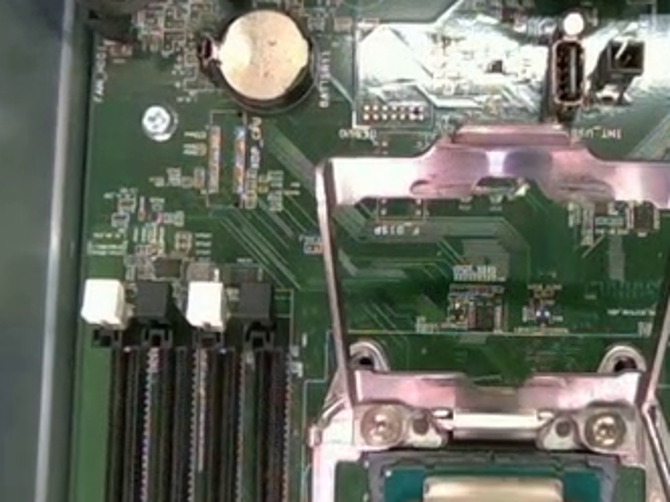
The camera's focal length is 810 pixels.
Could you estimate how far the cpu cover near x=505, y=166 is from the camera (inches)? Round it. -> 7 inches, roughly.
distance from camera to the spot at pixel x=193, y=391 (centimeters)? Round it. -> Roughly 17 centimeters from the viewpoint.
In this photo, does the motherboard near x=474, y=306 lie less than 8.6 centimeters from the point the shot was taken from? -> nope
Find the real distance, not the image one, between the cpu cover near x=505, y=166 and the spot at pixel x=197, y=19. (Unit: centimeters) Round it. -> Roughly 8 centimeters in a straight line.
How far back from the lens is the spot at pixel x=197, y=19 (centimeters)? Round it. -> Its depth is about 19 centimeters.
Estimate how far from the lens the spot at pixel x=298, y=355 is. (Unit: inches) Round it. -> About 7 inches from the camera.
